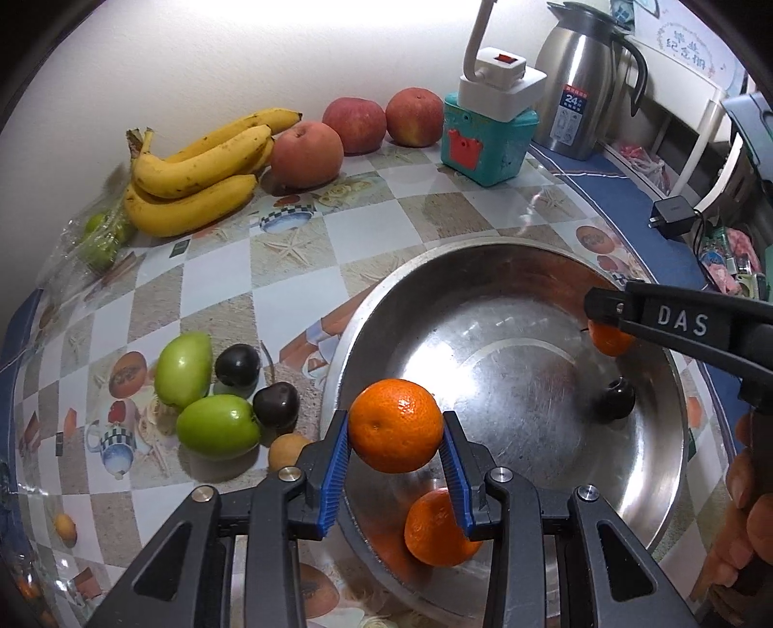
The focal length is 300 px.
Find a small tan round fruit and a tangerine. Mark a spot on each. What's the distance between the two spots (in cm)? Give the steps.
Small tan round fruit: pixel (285, 450), depth ≈ 13.4 cm
Tangerine: pixel (395, 419), depth ≈ 9.8 cm
Gap across the image ≈ 6.1 cm
Depth gap = 13.4 − 9.8 = 3.6 cm
Total distance = √(gap across the image² + depth gap²) = √(6.1² + 3.6²) = 7.1 cm
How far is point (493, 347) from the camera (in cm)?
18.4
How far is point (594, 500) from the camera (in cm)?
5.9
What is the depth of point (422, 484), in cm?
14.5
